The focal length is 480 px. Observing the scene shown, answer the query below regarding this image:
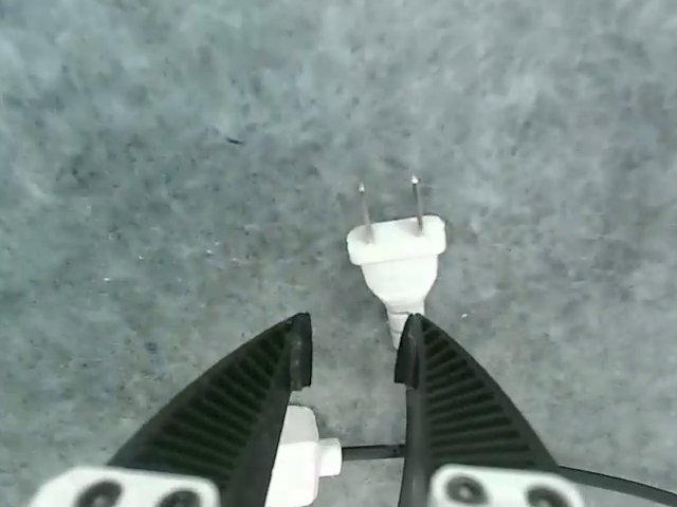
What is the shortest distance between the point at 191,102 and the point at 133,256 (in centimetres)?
4.5

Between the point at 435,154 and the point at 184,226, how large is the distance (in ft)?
0.222

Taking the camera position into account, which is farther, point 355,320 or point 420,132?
point 355,320

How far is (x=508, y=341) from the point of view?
141 mm

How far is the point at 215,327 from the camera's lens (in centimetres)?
14.0

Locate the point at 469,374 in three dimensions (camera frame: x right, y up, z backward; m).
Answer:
(0.026, -0.026, -0.103)

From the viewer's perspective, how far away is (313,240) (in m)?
0.128

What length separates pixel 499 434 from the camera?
8.8cm

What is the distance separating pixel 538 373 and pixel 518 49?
0.093m

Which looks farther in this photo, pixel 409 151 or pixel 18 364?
pixel 18 364

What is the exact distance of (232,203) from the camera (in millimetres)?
124

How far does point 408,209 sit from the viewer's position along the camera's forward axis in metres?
0.124

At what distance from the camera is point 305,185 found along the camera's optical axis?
0.121 m

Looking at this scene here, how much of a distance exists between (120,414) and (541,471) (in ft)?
0.425

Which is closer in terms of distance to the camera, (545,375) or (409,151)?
(409,151)

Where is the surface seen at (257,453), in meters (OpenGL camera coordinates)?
(-0.017, -0.037, -0.088)

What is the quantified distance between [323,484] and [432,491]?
10.4cm

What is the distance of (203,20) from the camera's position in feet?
0.348

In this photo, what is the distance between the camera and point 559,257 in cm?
12.9

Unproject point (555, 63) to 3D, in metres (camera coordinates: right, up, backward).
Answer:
(0.047, 0.044, -0.109)

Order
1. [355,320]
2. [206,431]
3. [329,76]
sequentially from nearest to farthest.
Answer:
[206,431], [329,76], [355,320]

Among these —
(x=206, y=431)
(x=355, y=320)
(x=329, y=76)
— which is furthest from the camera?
(x=355, y=320)
